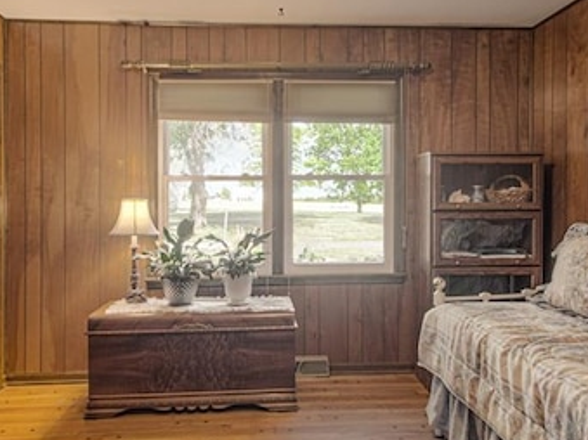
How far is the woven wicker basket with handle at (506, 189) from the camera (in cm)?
372.5
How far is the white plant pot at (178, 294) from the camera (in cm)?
344.9
